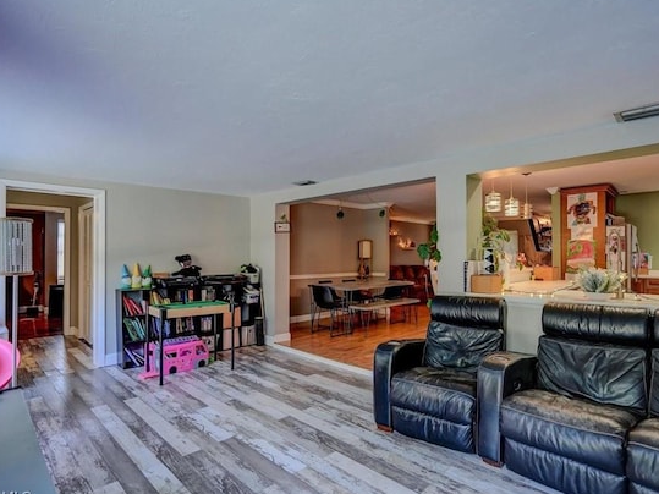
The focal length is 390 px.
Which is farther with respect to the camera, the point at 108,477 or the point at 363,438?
the point at 363,438

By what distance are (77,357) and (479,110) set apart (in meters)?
5.79

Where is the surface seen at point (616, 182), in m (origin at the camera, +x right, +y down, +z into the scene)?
(4.01, -0.89, 5.34)

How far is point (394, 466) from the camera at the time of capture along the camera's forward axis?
8.38 ft

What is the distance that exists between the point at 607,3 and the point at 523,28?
0.30m

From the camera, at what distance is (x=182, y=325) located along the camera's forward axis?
5377 millimetres

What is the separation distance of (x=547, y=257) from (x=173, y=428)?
26.5 feet

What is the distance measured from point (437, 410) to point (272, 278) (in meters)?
3.81

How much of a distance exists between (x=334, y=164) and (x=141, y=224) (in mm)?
2929

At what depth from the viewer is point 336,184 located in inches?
197

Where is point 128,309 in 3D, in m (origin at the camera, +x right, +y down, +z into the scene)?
(-2.59, 0.82, 5.10)

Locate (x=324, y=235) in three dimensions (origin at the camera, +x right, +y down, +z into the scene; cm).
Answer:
(-10, -24, 822)

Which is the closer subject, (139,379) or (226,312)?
(139,379)

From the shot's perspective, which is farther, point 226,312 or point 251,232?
point 251,232

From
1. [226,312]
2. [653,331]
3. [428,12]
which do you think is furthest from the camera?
[226,312]

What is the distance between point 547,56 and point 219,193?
507 cm

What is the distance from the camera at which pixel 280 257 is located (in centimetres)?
610

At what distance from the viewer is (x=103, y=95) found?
240 cm

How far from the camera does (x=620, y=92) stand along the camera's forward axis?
90.3 inches

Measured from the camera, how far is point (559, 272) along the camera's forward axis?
17.8 ft

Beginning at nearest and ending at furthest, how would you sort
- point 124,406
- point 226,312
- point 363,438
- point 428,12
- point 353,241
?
1. point 428,12
2. point 363,438
3. point 124,406
4. point 226,312
5. point 353,241

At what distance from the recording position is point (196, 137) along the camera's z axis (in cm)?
324

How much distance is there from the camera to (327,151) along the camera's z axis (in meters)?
3.65
